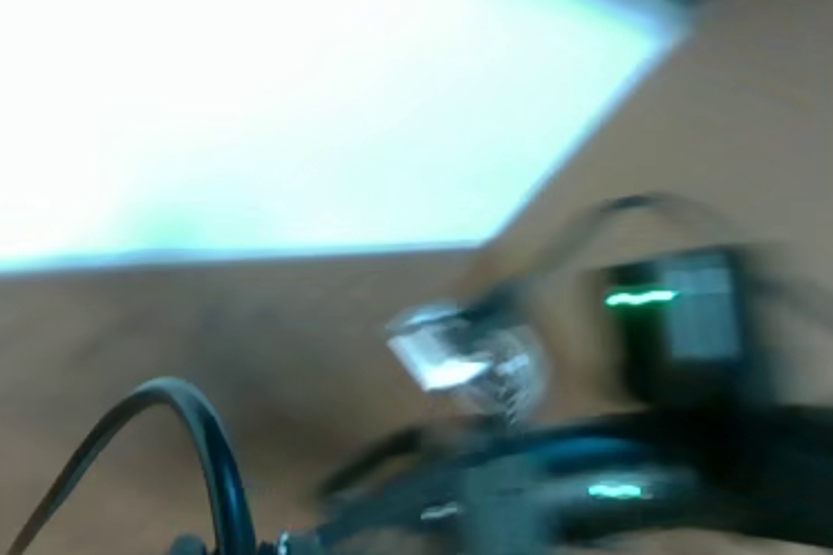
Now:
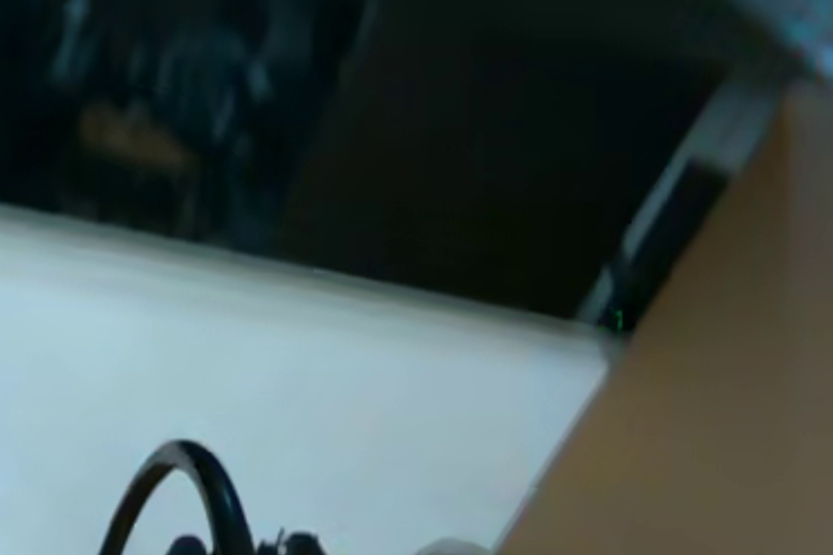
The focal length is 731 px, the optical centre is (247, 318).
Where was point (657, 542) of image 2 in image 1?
[686, 230]
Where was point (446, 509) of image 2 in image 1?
[466, 183]
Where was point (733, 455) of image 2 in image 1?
[806, 138]
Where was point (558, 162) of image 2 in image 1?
out of view
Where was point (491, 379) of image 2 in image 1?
[554, 29]
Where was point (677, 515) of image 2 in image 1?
[717, 203]
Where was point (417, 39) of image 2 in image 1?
out of view
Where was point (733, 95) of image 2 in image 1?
out of view
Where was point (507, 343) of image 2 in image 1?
out of view
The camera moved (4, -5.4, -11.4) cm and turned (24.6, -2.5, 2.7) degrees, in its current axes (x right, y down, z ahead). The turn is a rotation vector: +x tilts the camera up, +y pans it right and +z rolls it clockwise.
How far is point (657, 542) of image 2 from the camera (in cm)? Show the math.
In image 1: (686, 230)
Lens distortion: small
Without the rotation = (686, 230) rotated by (-24.6, 2.5, -2.7) degrees = (751, 530)
Parallax in x = 751 - 657 = 94 px
Pixels from centre = 751 - 247 = 504 px
Depth = (focal length * move right - pixels from centre * move ahead) / parallax = (731 * 4 - 504 * (-11.4)) / 94 = (2924 - (-5745.6)) / 94 = 8669.6 / 94 = 92.2 cm
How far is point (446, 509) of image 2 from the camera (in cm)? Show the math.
In image 1: (466, 183)
Lens distortion: small
Without the rotation = (466, 183) rotated by (-24.6, 2.5, -2.7) degrees = (505, 491)
Parallax in x = 505 - 446 = 59 px
Pixels from centre = 505 - 247 = 258 px
Depth = (focal length * move right - pixels from centre * move ahead) / parallax = (731 * 4 - 258 * (-11.4)) / 59 = (2924 - (-2941.2)) / 59 = 5865.2 / 59 = 99.4 cm
